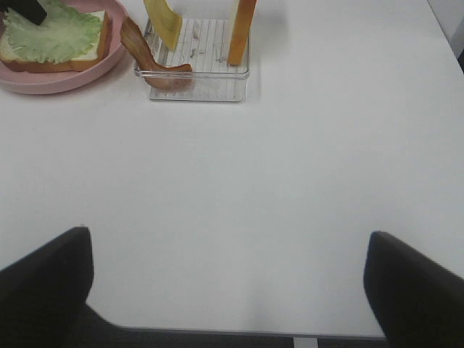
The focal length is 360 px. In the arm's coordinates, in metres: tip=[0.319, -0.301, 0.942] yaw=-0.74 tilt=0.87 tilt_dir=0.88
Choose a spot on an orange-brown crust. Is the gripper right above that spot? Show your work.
Orange-brown crust: pixel (73, 65)
Spot straight below the gripper: (240, 320)
Error right in the picture ~ -0.209 m
Error up in the picture ~ 0.301 m
Picture right, in the arm's axes = (cos(yaw), sin(yaw)) = (cos(-0.74), sin(-0.74)) = (0.738, -0.674)
Picture up, in the arm's axes = (-sin(yaw), cos(yaw)) = (0.674, 0.738)
Move = error right * picture right + error up * picture up = -0.209 * (0.738, -0.674) + 0.301 * (0.674, 0.738) = (0.049, 0.363) m
Target = tip + move = (0.319, -0.301) + (0.049, 0.363) = (0.368, 0.062) m
Distance to move = sqrt(0.049**2 + 0.363**2) = 0.366 m
Lined up (within 0.02 m)? 0.366 >= 0.02, so no
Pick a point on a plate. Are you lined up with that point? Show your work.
Plate: pixel (25, 83)
Spot straight below the gripper: (240, 320)
Error right in the picture ~ -0.251 m
Error up in the picture ~ 0.258 m
Picture right, in the arm's axes = (cos(yaw), sin(yaw)) = (cos(-0.74), sin(-0.74)) = (0.738, -0.674)
Picture up, in the arm's axes = (-sin(yaw), cos(yaw)) = (0.674, 0.738)
Move = error right * picture right + error up * picture up = -0.251 * (0.738, -0.674) + 0.258 * (0.674, 0.738) = (-0.011, 0.360) m
Target = tip + move = (0.319, -0.301) + (-0.011, 0.360) = (0.308, 0.059) m
Distance to move = sqrt((-0.011)**2 + 0.360**2) = 0.360 m
Lined up (within 0.02 m)? 0.360 >= 0.02, so no
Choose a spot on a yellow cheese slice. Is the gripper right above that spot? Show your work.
Yellow cheese slice: pixel (167, 22)
Spot straight below the gripper: (240, 320)
Error right in the picture ~ -0.096 m
Error up in the picture ~ 0.377 m
Picture right, in the arm's axes = (cos(yaw), sin(yaw)) = (cos(-0.74), sin(-0.74)) = (0.738, -0.674)
Picture up, in the arm's axes = (-sin(yaw), cos(yaw)) = (0.674, 0.738)
Move = error right * picture right + error up * picture up = -0.096 * (0.738, -0.674) + 0.377 * (0.674, 0.738) = (0.183, 0.343) m
Target = tip + move = (0.319, -0.301) + (0.183, 0.343) = (0.502, 0.042) m
Distance to move = sqrt(0.183**2 + 0.343**2) = 0.389 m
Lined up (within 0.02 m)? 0.389 >= 0.02, so no
